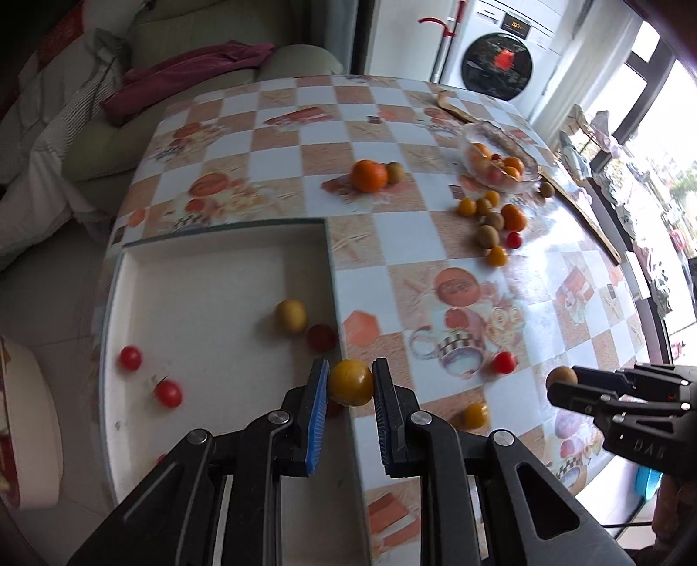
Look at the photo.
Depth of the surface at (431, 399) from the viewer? Estimated at 8.1 in.
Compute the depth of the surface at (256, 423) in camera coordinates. Somewhere near 3.0 in.
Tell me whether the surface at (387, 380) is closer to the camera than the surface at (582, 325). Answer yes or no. Yes.
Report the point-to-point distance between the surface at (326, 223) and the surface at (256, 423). I get 6.9 in.
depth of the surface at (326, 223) Roughly 8.6 in.
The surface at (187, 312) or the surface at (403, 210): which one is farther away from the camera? The surface at (403, 210) is farther.
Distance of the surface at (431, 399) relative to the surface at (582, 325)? approx 9.4 in
